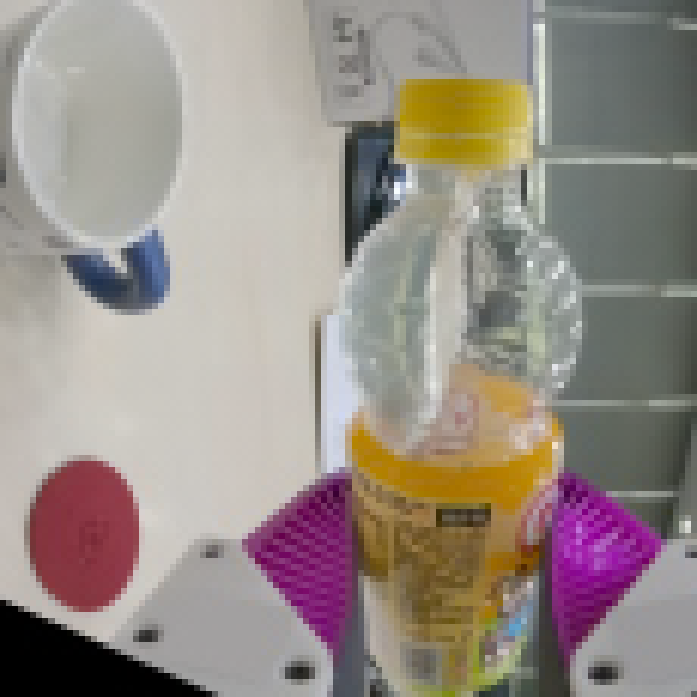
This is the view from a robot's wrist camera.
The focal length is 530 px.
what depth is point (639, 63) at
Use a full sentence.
Seen from the camera, point (639, 63) lies at a depth of 398.8 cm.
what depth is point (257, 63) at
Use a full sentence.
Seen from the camera, point (257, 63) lies at a depth of 39.4 cm.
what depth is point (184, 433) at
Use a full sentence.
Seen from the camera, point (184, 433) lies at a depth of 35.0 cm.
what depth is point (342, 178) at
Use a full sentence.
Seen from the camera, point (342, 178) lies at a depth of 61.7 cm.
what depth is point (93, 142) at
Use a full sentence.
Seen from the camera, point (93, 142) lies at a depth of 20.8 cm.
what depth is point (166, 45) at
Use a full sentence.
Seen from the camera, point (166, 45) lies at a depth of 17.8 cm.
